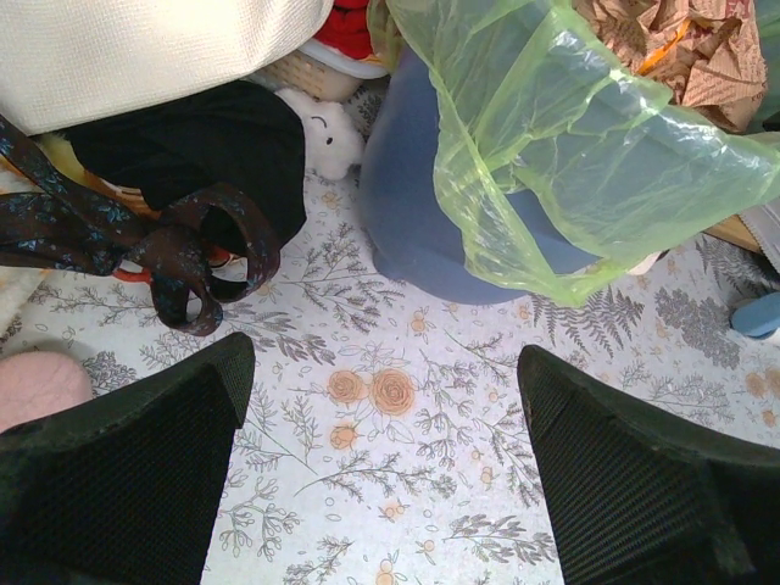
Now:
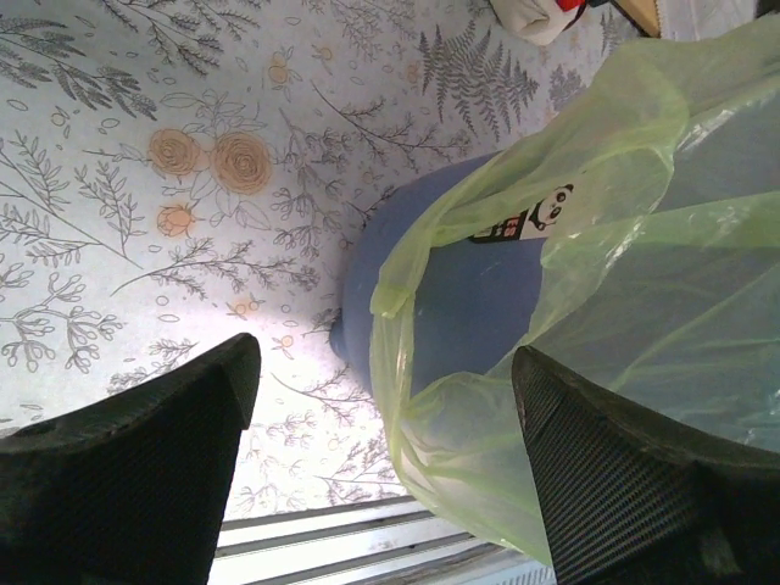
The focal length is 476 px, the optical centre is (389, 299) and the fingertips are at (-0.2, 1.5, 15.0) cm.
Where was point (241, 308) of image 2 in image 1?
[390, 512]
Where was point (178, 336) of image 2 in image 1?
[339, 534]
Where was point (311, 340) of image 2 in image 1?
[451, 546]
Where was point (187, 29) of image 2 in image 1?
[357, 305]
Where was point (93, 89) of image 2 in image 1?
[298, 349]
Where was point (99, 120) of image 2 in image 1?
[299, 368]
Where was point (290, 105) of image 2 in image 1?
[428, 346]
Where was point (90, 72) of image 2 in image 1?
[297, 338]
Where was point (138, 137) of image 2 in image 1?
[322, 377]
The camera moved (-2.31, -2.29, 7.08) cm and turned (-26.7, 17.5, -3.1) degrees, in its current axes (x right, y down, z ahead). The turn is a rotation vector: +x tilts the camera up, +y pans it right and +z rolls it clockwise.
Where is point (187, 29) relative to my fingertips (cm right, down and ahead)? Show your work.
In image 1: (357, 305)
Lens distortion: small, but the parallax is too slight for a reliable depth
Estimated depth ≈ 27.2 cm
Right of the camera ≈ -11.8 cm
Down from the camera ≈ -15.7 cm
From the fingertips = (right, down, depth) − fingertips = (-11.8, -15.7, 27.2) − (-0.2, 1.5, 15.0) = (-11.6, -17.2, 12.2) cm
Between the fingers? no
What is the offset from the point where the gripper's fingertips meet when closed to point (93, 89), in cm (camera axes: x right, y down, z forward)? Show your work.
In image 1: (298, 349)
Lens distortion: small, but the parallax is too slight for a reliable depth
Estimated depth ≈ 24.7 cm
Right of the camera ≈ -15.7 cm
Down from the camera ≈ -11.1 cm
From the fingertips = (right, down, depth) − fingertips = (-15.7, -11.1, 24.7) − (-0.2, 1.5, 15.0) = (-15.5, -12.6, 9.7) cm
Between the fingers? no
